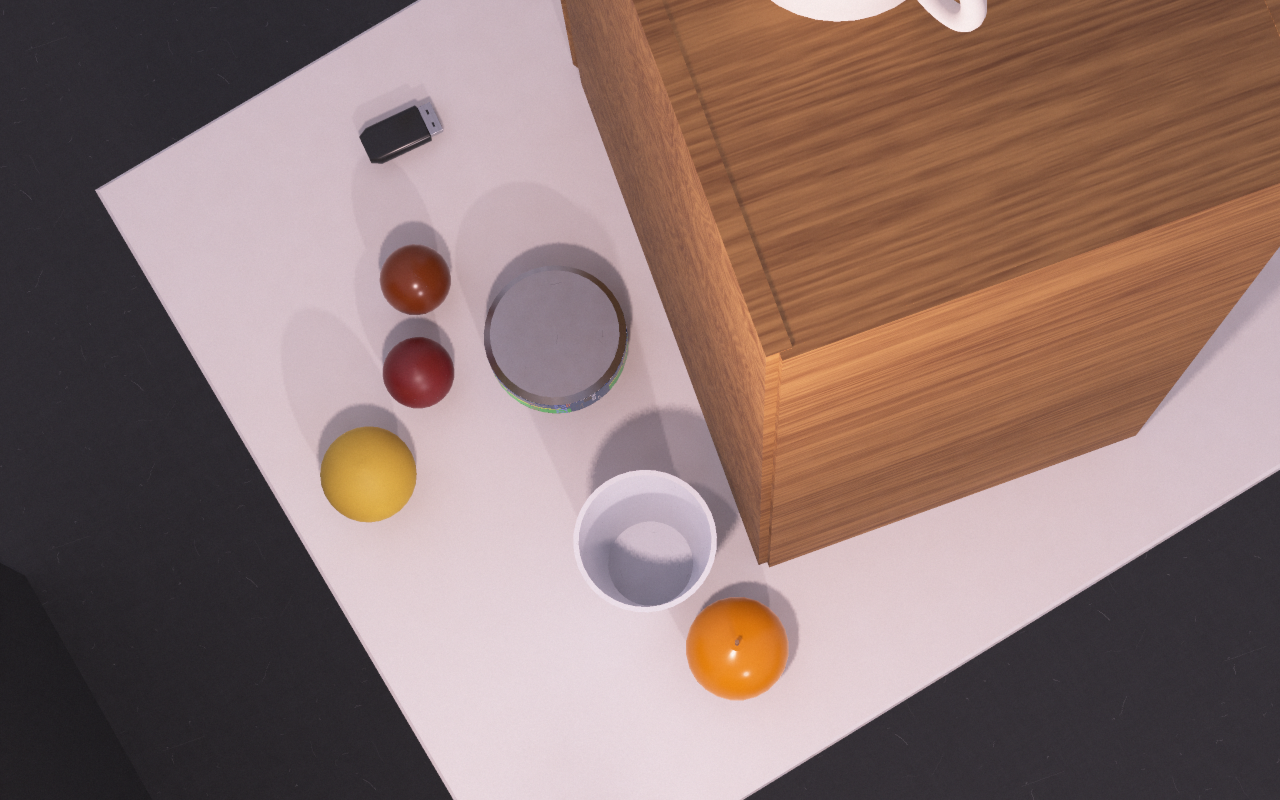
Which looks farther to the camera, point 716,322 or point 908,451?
point 908,451

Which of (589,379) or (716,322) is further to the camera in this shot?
(589,379)

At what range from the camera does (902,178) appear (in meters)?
1.127

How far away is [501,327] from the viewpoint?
1716mm

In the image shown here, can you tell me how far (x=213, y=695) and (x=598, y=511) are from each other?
976mm

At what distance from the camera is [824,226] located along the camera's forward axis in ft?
3.689

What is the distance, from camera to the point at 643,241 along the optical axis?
1710 millimetres

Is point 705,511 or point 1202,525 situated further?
point 1202,525

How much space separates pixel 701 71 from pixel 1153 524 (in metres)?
0.673

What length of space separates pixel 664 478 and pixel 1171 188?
1.827ft

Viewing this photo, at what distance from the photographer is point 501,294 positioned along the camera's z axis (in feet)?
5.648

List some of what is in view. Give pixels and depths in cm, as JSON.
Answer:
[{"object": "ball", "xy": [415, 279], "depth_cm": 171.6}]

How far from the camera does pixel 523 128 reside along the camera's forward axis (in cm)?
177.5

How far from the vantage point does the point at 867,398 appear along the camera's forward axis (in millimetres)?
1266

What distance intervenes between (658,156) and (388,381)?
43.9 cm

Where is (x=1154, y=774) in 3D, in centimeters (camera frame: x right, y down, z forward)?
(44.5, 32.4, 249.9)

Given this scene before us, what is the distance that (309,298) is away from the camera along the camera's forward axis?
1759 millimetres

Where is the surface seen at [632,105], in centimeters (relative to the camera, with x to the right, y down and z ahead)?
(-0.4, -14.0, 137.1)
